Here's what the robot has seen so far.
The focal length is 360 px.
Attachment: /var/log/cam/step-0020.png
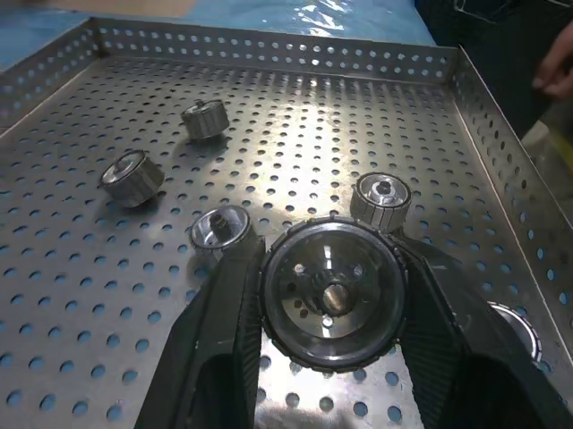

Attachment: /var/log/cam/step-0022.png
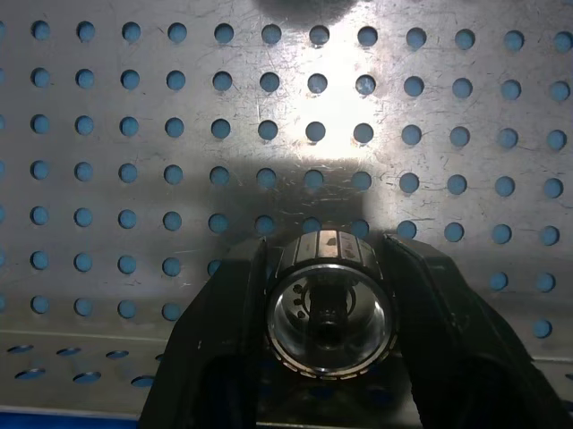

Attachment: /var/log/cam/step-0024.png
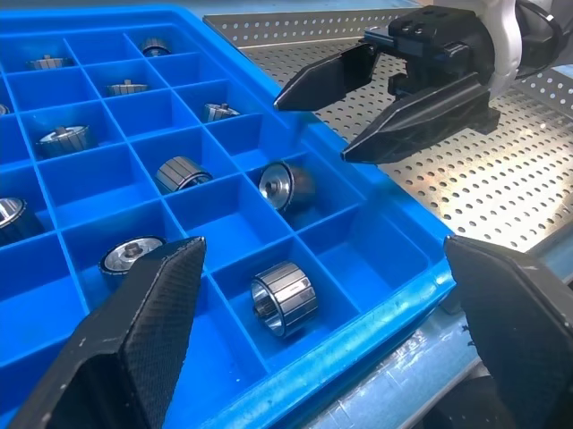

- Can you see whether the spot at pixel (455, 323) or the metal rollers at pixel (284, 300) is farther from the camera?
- The spot at pixel (455, 323) is further away.
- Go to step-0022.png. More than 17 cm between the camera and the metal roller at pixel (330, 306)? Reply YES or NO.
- NO.
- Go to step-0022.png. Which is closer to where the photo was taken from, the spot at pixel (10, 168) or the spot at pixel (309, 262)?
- Should be the spot at pixel (309, 262).
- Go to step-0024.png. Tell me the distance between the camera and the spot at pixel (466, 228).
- 28.3 cm or so.
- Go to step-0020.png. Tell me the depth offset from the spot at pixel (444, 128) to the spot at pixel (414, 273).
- I'd say -23.8 cm.
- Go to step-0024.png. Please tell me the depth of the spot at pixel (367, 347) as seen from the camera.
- Roughly 14.2 cm.
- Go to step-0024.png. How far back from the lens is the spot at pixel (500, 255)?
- I'd estimate 8.0 cm.
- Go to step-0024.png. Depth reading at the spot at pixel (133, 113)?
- Roughly 27.2 cm from the viewpoint.
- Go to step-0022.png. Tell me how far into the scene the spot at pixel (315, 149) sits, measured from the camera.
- The camera is 11.2 cm from the spot at pixel (315, 149).
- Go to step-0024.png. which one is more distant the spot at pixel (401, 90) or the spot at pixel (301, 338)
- The spot at pixel (401, 90) is the more distant one.
